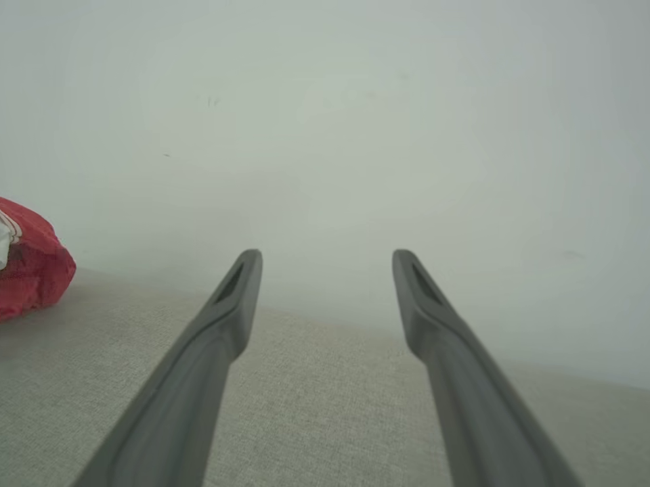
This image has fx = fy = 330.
1. Would the pale wall at <366, 136> be farther from the viewpoint than pixel <456, 390>? Reply YES or NO.
YES.
2. For this image, determine the depth of pixel <341, 406>. Don't use digits.
Two hundred sixty-one millimetres.
3. Work out how far pixel <204, 72> is from the camera's viewpoint. Don't use digits.
Five hundred thirty-five millimetres.
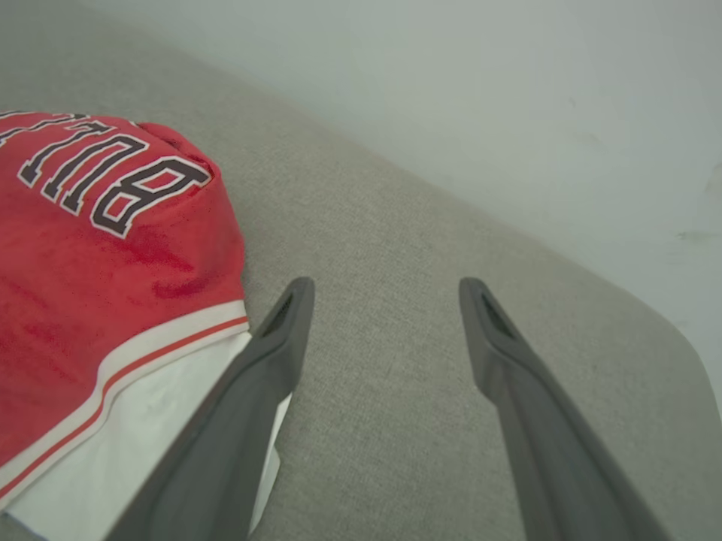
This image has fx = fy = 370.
4. Would pixel <504, 482> be farther from the viewpoint than the grey bench at <391, 226>? Reply YES or NO.
NO.
5. For this image, determine the depth of pixel <1, 155>. Don't use digits.
Two hundred sixteen millimetres.
6. Work out how far the red shirt at <69, 286> is from the camera's viewpoint. Don't use digits.
Two hundred millimetres.
